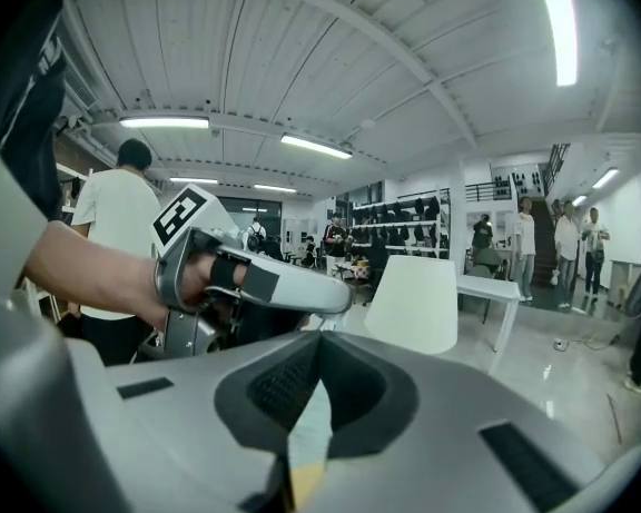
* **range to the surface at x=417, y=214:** 2.49 m
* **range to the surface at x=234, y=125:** 1.89 m
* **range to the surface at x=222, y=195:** 4.51 m
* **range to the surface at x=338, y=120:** 2.11 m
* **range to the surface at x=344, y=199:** 5.07 m
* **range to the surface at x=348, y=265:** 3.05 m
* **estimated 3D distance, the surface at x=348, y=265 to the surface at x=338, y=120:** 2.43 m
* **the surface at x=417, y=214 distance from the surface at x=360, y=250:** 1.30 m
